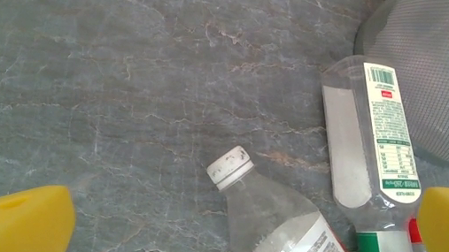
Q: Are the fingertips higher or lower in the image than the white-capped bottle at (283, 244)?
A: higher
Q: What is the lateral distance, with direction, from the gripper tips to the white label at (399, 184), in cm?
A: right: 12 centimeters
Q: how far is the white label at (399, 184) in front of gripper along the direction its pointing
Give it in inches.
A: roughly 5 inches
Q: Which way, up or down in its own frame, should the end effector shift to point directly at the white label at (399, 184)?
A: down
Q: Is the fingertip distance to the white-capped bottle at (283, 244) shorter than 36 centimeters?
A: yes
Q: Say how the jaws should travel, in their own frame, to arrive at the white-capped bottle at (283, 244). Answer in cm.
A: right: 2 centimeters, then down: 12 centimeters, then forward: 8 centimeters
